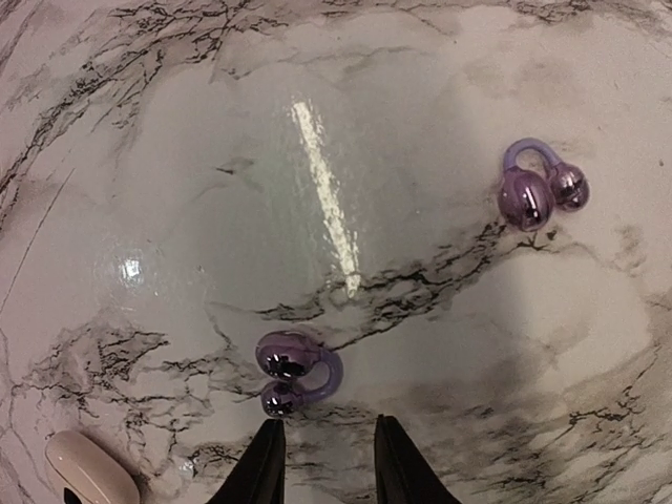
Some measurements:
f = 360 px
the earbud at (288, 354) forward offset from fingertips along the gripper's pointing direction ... 0.016 meters
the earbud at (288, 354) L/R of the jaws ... Left
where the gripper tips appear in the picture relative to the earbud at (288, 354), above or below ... Below
